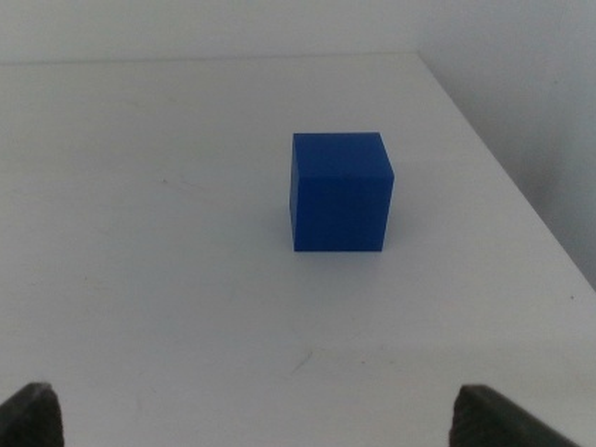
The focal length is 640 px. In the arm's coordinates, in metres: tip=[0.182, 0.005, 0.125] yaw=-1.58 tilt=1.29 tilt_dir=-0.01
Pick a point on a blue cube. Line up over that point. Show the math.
Blue cube: pixel (341, 192)
Going straight down, the gripper lands: below the image
Offset right in the image ≈ 0.055 m
Offset up in the image ≈ 0.223 m
Image right, in the arm's axes = (cos(yaw), sin(yaw)) = (cos(-1.58), sin(-1.58)) = (-0.009, -1.000)
Image up, in the arm's axes = (-sin(yaw), cos(yaw)) = (1.000, -0.009)
Move = offset right × image right + offset up × image up = 0.055 × (-0.009, -1.000) + 0.223 × (1.000, -0.009) = (0.223, -0.057) m
Target = tip + move = (0.182, 0.005) + (0.223, -0.057) = (0.405, -0.052) m
Length of the move = √(0.223² + (-0.057)²) = 0.230 m
Already lined up (within 0.02 m)? 0.230 ≥ 0.02, so no
